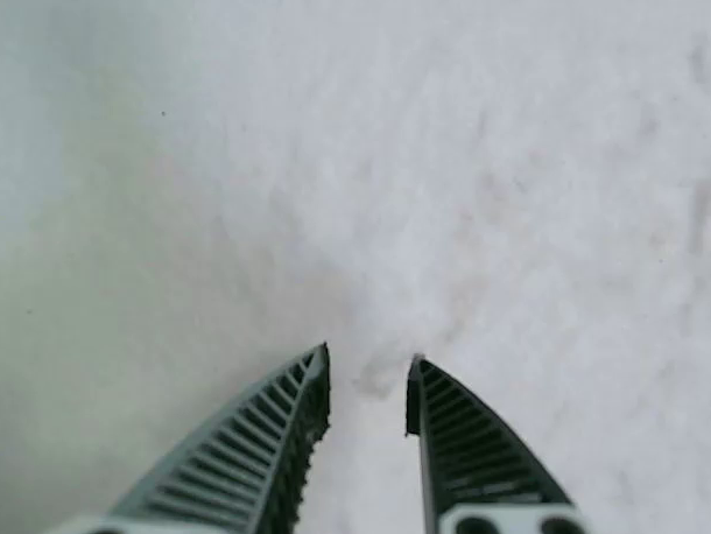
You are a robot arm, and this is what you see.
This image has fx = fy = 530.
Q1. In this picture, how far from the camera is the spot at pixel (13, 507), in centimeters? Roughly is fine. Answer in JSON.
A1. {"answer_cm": 16}

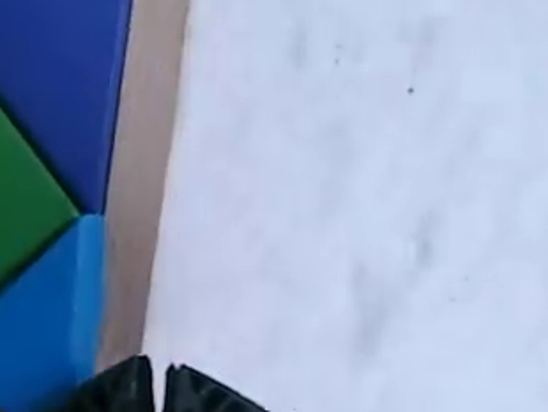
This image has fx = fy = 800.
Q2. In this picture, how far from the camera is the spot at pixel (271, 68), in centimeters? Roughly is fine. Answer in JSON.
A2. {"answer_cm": 15}

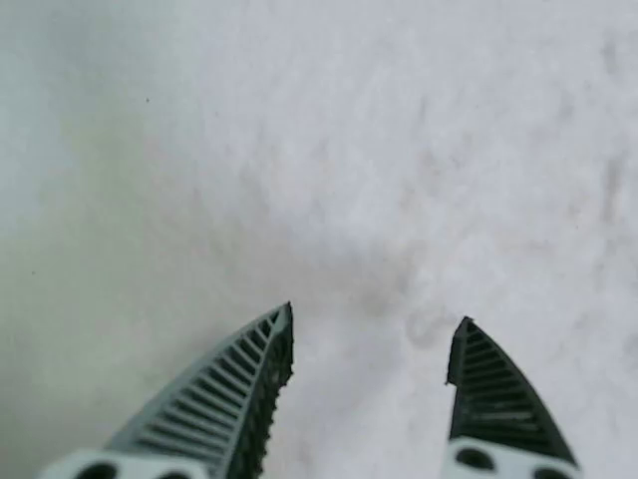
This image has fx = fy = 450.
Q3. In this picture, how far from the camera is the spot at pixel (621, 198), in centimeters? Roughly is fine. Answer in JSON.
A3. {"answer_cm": 13}

